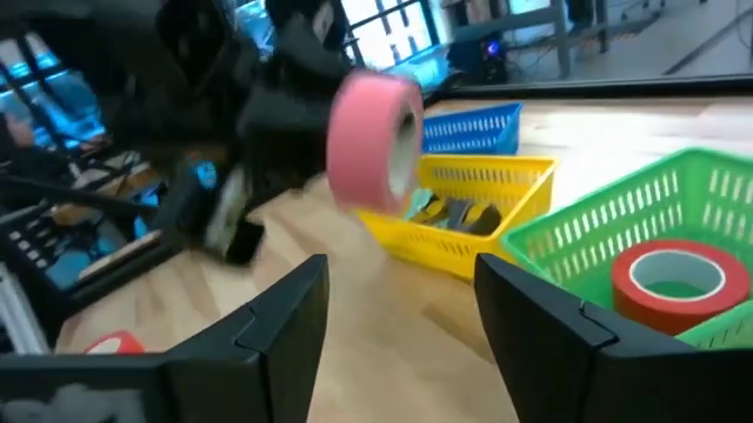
how far do my fingers have to go to hit the red tape roll near (672, 282), each way
Right: 17.1 cm; down: 6.8 cm; forward: 10.6 cm.

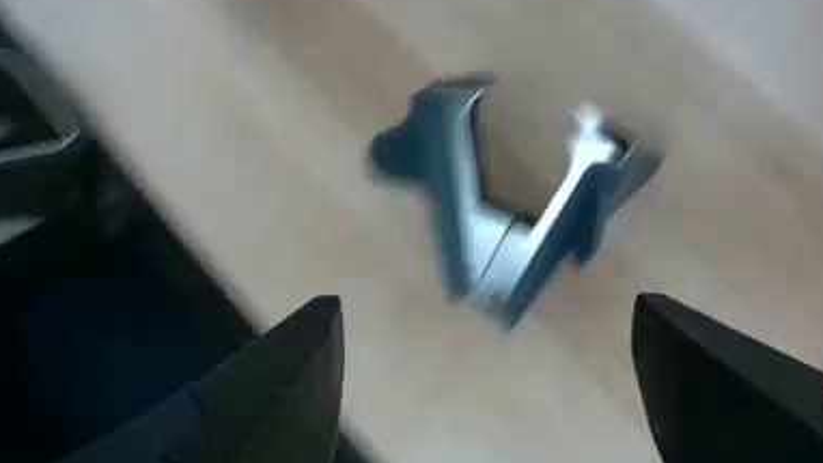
how far do my fingers have to go to hit the staple remover near (511, 218), each way
Right: 0.4 cm; up: 0.3 cm; forward: 4.1 cm.

